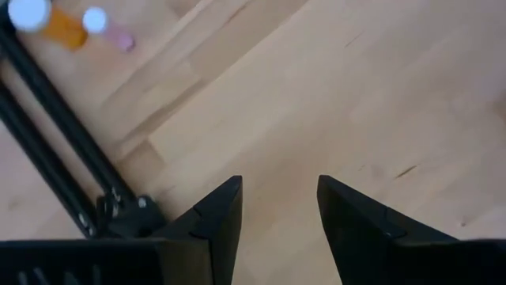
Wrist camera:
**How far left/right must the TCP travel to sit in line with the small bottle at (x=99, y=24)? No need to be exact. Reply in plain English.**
From here, 0.19 m to the left.

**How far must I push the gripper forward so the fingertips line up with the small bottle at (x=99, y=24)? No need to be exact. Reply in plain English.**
0.21 m along the approach axis.

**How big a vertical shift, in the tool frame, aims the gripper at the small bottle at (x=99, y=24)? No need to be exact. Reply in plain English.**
Moving 0.08 m up aligns it.

